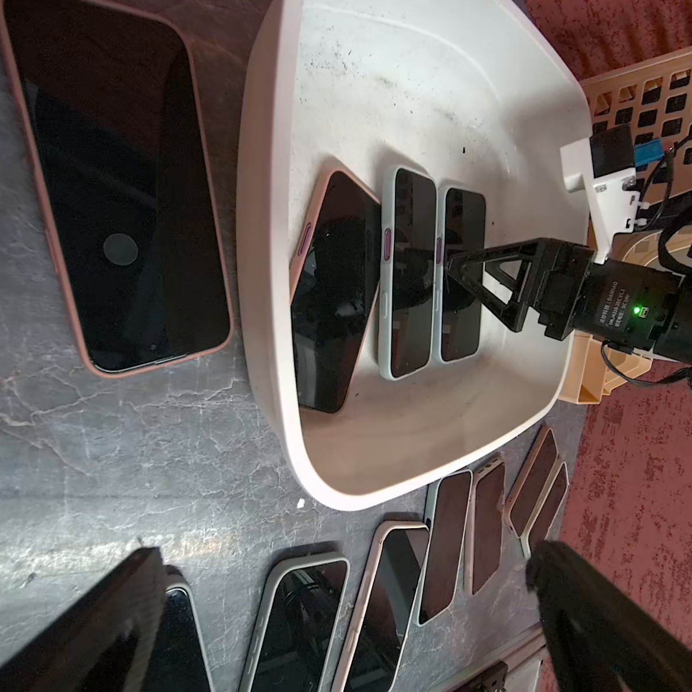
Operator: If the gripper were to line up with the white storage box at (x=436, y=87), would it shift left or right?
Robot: Right
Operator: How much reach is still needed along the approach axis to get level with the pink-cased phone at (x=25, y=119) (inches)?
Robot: 4.3 inches
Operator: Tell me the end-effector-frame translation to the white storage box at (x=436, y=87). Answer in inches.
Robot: 2.7 inches to the right, 4.7 inches up, 11.7 inches forward
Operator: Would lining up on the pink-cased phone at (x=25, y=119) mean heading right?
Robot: No
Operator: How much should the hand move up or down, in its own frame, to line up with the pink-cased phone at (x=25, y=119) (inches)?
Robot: 3.7 inches up
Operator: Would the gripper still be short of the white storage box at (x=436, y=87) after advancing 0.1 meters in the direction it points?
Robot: Yes
